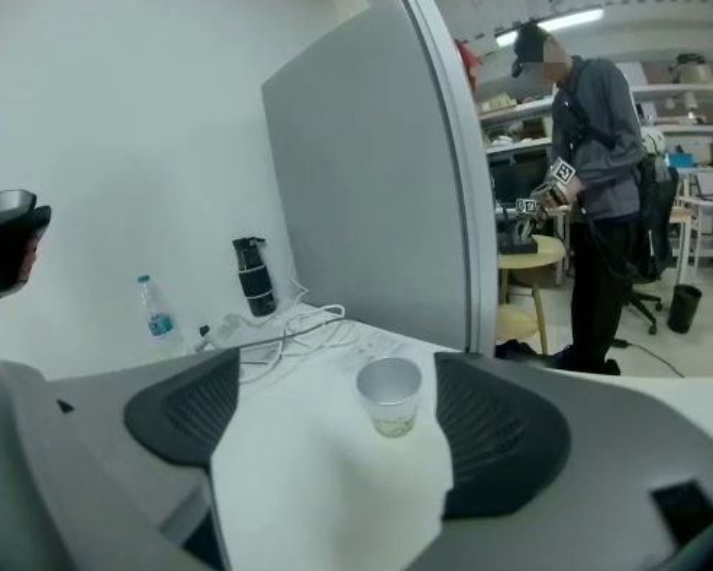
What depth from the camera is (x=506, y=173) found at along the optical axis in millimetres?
2148

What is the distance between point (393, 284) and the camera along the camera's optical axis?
0.536m

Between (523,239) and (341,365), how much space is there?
1.094m

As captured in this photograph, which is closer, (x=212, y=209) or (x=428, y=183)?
(x=428, y=183)

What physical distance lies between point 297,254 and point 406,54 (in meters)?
0.606

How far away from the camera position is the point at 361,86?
1.193 feet

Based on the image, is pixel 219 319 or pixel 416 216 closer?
pixel 416 216

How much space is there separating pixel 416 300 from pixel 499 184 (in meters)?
2.638

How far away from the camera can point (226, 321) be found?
1.691 ft

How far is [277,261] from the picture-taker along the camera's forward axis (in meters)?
0.762

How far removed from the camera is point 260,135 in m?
0.629

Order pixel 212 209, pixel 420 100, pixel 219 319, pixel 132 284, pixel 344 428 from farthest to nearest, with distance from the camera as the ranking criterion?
pixel 219 319
pixel 212 209
pixel 132 284
pixel 420 100
pixel 344 428

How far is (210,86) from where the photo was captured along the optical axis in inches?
17.94

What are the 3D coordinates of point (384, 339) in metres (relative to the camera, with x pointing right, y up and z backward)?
(0.062, -0.119, -0.483)

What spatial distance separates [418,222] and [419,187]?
0.072 meters

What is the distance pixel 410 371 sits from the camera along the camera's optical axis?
27.3 centimetres

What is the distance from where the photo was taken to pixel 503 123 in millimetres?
2261

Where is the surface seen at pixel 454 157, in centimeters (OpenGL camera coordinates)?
(19.0, 23.2, -35.3)

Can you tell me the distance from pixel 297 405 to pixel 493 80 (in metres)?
4.042

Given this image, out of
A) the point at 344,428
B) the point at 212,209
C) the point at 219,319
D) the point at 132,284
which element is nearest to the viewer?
the point at 344,428

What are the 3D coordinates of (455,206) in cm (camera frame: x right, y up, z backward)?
(19.5, 14.6, -38.9)

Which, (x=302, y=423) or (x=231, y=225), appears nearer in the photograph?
(x=302, y=423)

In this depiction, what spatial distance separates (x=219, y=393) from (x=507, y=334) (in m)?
1.424
